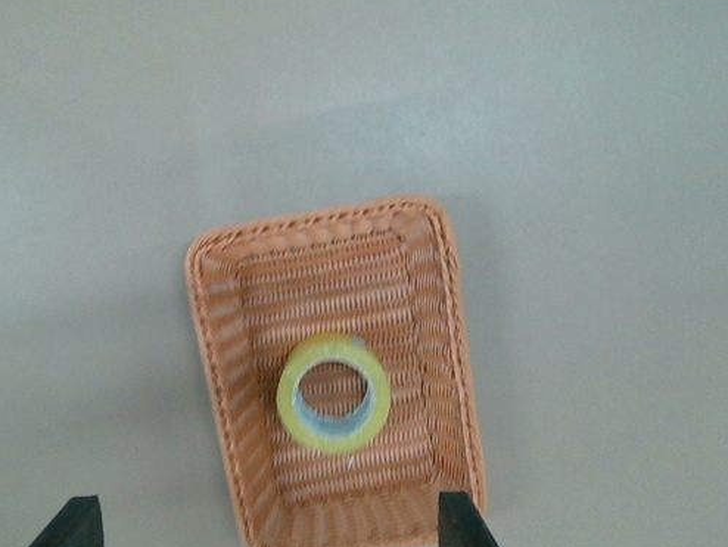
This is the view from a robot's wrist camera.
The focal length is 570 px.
73 centimeters forward along the gripper axis — would that still leave it short of the brown basket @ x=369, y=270?
(A) Yes (B) No
Answer: B
What is the Euclidean distance from the gripper fingertips to the tape?
(A) 26.7 centimeters (B) 11.0 centimeters (C) 17.1 centimeters (D) 41.6 centimeters
Answer: D
Is the brown basket higher or lower than the gripper's aim point in the wrist camera, and by what distance?
(A) down 3.8 centimeters (B) up 3.8 centimeters
Answer: B
Tell me whether the brown basket sits left of the fingers.
(A) No (B) Yes
Answer: A
